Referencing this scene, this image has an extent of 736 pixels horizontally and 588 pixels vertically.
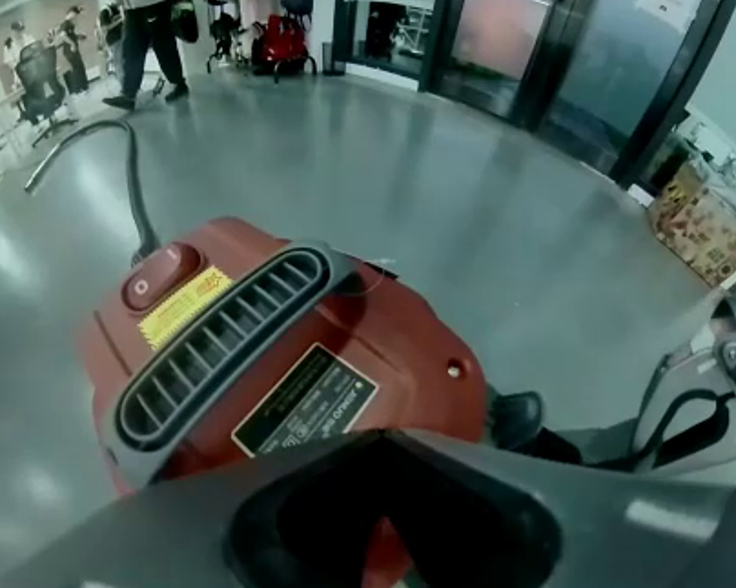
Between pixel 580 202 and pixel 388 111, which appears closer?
pixel 580 202

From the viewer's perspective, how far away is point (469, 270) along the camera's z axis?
0.776 meters

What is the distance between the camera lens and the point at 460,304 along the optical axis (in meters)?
0.699

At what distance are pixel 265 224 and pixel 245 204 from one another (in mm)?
138

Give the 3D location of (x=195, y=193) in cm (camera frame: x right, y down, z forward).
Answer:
(-62.0, -36.0, 86.9)

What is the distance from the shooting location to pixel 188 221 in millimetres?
786

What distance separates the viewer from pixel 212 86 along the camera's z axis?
166.2 centimetres

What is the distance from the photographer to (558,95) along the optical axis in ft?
4.313

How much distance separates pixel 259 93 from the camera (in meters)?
1.537

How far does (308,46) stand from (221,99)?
0.893 metres

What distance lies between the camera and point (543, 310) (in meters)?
0.716

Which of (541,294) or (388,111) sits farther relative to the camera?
(388,111)

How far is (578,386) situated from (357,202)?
86.0 cm

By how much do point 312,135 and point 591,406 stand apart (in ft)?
4.834

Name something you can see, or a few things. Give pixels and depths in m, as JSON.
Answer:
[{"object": "hose", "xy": [135, 188], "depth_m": 0.847}]

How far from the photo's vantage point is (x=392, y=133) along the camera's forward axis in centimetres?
126.8

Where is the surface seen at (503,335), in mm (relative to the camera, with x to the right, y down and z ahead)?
(348, 108, 655)

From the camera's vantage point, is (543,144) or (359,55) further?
(359,55)
